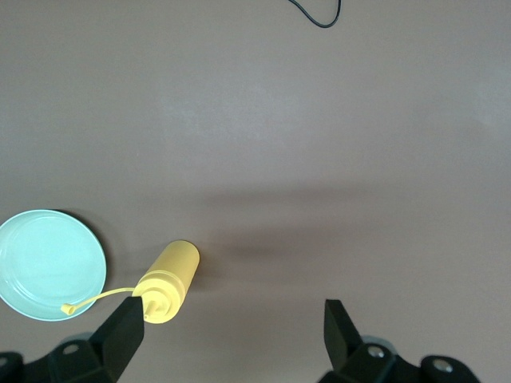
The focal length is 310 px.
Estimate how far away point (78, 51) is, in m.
0.49
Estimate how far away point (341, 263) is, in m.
0.55
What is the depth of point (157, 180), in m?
0.53
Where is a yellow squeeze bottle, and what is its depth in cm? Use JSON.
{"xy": [162, 287], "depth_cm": 38.9}
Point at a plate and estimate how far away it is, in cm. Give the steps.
Position in the image: (52, 257)
Edge pixels: (53, 211), (53, 320)
Size in pixels = 320 − 211 = 109 px
Real size ≈ 19.6 cm
Distance = focal length × real size / size in pixels = 310 × 19.6 / 109 = 55.7 cm
